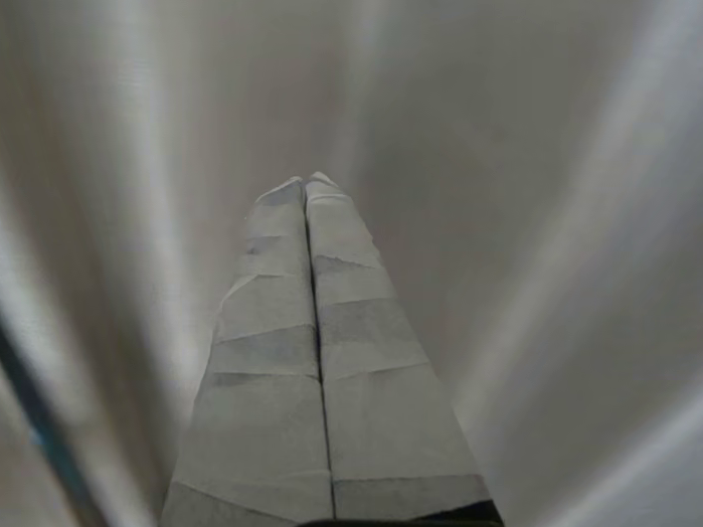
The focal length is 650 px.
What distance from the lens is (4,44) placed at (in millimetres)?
429

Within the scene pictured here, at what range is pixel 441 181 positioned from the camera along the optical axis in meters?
0.575

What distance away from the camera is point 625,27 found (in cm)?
48.1

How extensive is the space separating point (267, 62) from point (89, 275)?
11.14 inches

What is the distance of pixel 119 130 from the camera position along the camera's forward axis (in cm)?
50.5

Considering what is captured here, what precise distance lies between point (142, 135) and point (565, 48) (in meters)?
0.331

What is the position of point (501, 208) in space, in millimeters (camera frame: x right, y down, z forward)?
(128, -49, 594)

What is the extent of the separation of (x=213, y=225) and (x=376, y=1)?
0.808 feet

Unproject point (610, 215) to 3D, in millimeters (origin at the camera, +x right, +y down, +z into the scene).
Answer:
(218, -42, 592)

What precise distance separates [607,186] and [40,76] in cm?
46.8

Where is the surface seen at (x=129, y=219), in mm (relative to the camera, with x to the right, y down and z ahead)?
(-205, -40, 571)

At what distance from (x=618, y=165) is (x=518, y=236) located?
0.102 metres

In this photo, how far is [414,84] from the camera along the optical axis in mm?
510

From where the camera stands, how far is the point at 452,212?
1.961 ft

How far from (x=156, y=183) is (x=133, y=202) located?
0.031 meters

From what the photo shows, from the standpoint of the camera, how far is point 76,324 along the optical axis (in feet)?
2.024

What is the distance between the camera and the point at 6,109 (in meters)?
0.464

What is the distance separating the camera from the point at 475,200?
0.588 m
